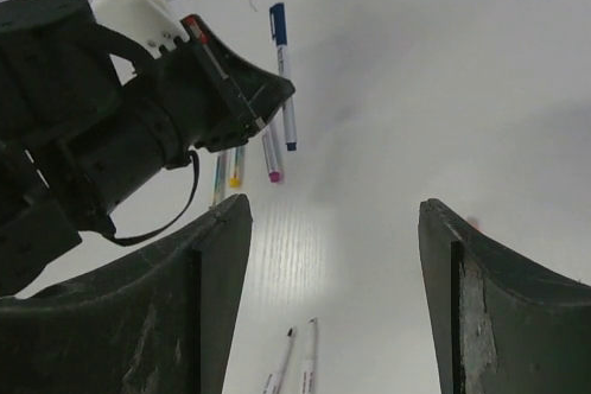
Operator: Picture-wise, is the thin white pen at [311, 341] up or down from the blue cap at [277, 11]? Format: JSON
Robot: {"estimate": "down"}
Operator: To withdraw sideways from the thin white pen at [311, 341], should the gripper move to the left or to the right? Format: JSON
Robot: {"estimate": "right"}
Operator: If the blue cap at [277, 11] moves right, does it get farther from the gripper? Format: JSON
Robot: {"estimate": false}
